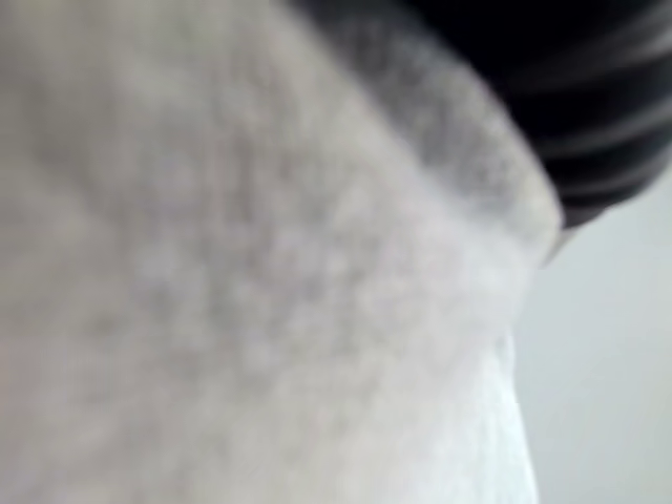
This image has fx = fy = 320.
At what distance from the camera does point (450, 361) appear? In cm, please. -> Estimated at 6.9 cm.
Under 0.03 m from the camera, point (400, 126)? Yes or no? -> no
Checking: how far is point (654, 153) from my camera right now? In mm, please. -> Close to 72 mm.
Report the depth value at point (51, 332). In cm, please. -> I'd say 4.7 cm.
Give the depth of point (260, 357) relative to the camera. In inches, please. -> I'd say 1.6 in.
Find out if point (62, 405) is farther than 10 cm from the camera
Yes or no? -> no
